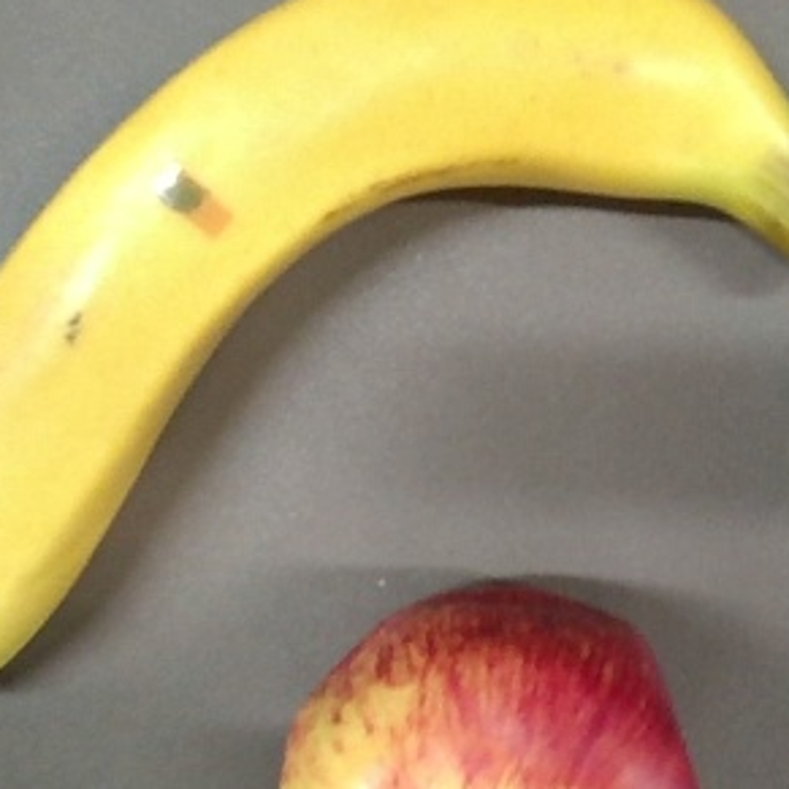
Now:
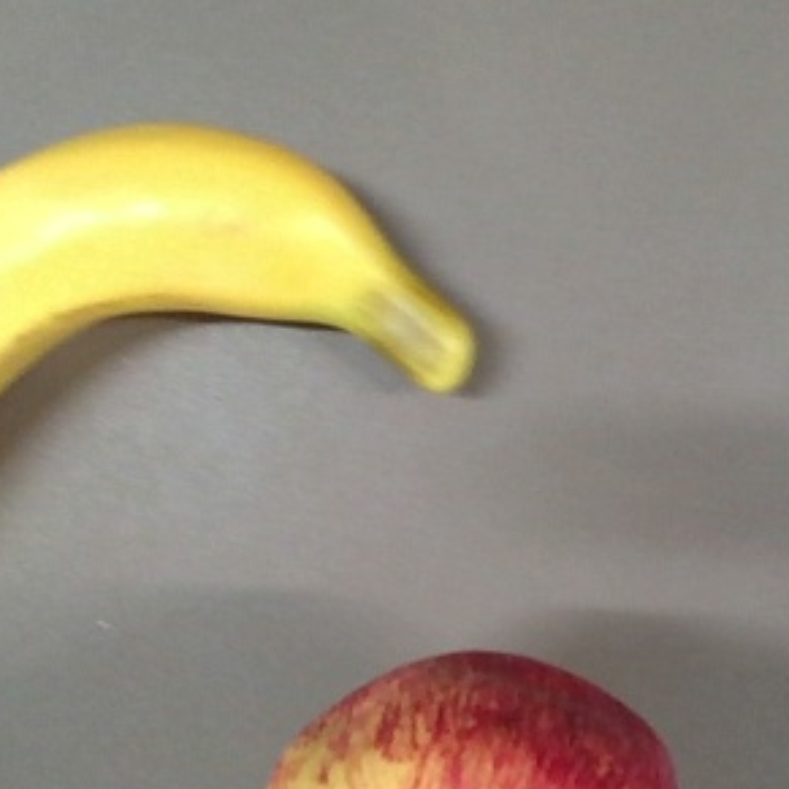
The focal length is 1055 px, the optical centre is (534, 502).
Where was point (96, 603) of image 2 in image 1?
[374, 556]
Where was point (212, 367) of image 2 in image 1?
[523, 264]
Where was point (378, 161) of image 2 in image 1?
[738, 1]
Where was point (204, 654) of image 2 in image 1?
hidden
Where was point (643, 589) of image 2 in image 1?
out of view
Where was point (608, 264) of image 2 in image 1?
out of view
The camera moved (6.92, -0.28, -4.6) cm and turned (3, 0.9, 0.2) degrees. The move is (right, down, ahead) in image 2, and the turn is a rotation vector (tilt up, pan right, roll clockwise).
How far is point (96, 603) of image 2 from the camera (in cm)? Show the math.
In image 1: (374, 556)
Lens distortion: small
Corrected for the turn = (374, 556) rotated by (-3, -0.9, -0.2) degrees = (357, 612)
Parallax in x = 357 − 96 = 261 px
Pixels from centre = 357 − 534 = -177 px
Depth = (focal length × move right − pixels from centre × move ahead) ÷ parallax = (1055 × 6.92 − (-177) × (-4.6)) ÷ 261 = (7300.6 − 814.2) ÷ 261 = 6486.4 ÷ 261 = 24.9 cm
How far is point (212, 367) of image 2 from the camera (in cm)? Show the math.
In image 1: (523, 264)
Lens distortion: small
Corrected for the turn = (523, 264) rotated by (-3, -0.9, -0.2) degrees = (506, 321)
Parallax in x = 506 − 212 = 294 px
Pixels from centre = 506 − 534 = -28 px
Depth = (focal length × move right − pixels from centre × move ahead) ÷ parallax = (1055 × 6.92 − (-28) × (-4.6)) ÷ 294 = (7300.6 − 128.8) ÷ 294 = 7171.8 ÷ 294 = 24.4 cm
